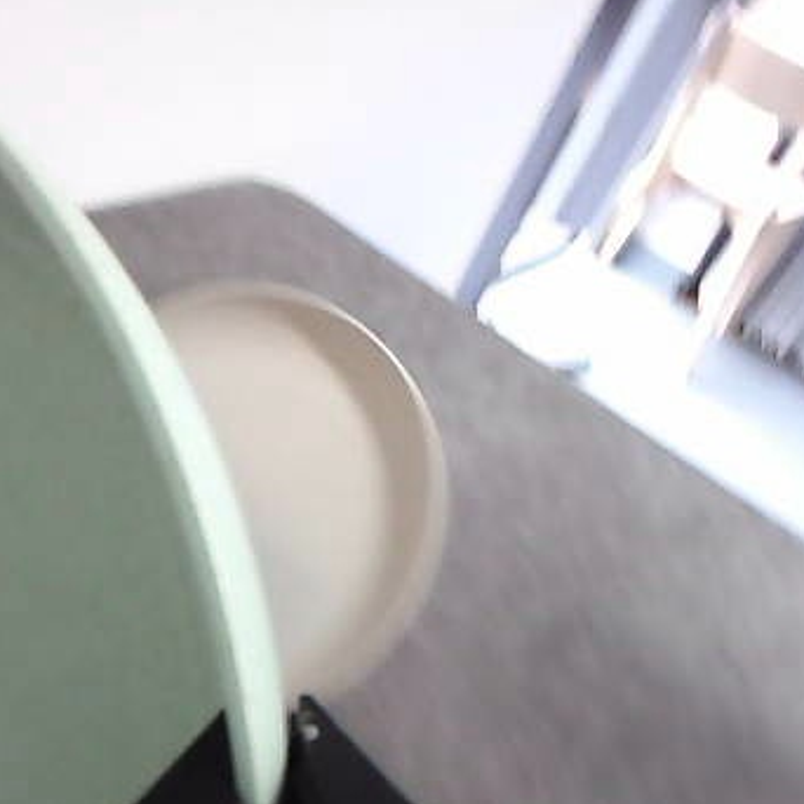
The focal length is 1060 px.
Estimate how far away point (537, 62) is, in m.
1.316
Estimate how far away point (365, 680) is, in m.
0.575
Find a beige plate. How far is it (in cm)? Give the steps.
Location: (313, 494)
Opposite edges: (266, 282), (391, 647)
Apparent span = √((391 − 266)² + (647 − 282)²) = 386 px
Actual span ≈ 18.1 cm
Depth = focal length × actual span / apparent span = 1060 × 18.1 / 386 = 49.7 cm
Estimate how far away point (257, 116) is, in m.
0.961
